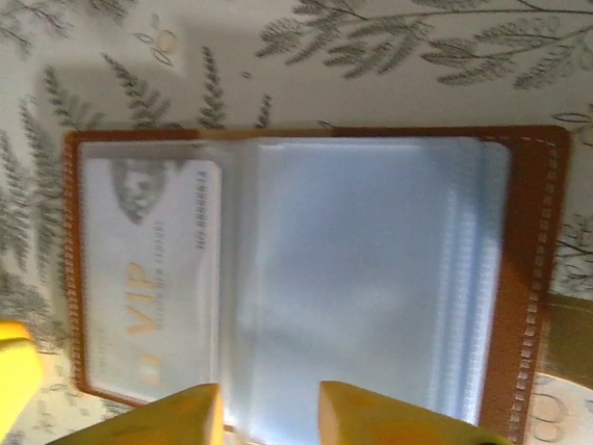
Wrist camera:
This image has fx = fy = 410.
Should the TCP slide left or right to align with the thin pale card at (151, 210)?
left

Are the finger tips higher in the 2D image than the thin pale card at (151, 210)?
no

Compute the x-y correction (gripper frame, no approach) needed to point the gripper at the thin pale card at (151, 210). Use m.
left 0.041 m / up 0.023 m

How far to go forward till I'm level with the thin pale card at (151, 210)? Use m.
0.067 m

